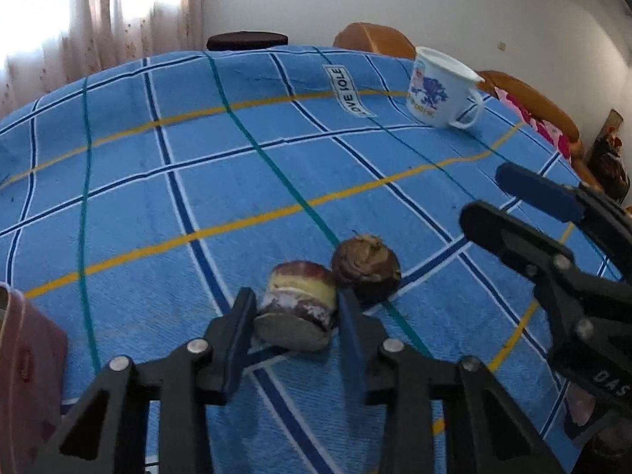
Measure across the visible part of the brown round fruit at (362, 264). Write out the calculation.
Actual size ≈ 3.9 cm
Opposite edges: (340, 242), (392, 294)
Apparent size = √((392 − 340)² + (294 − 242)²) = 74 px
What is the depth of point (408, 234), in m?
0.172
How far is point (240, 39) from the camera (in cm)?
151.1
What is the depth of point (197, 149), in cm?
21.3
